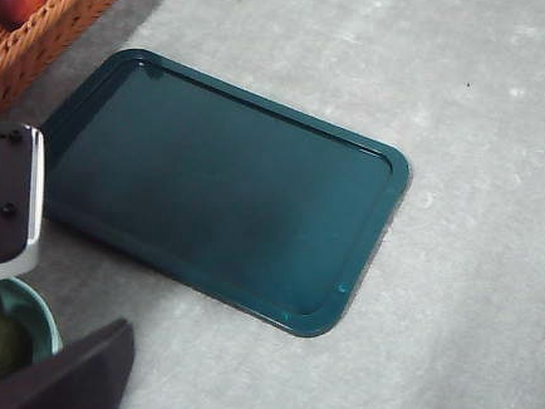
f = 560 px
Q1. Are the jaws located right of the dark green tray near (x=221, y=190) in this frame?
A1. Yes.

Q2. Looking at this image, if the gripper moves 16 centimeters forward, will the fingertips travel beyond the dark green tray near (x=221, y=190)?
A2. No.

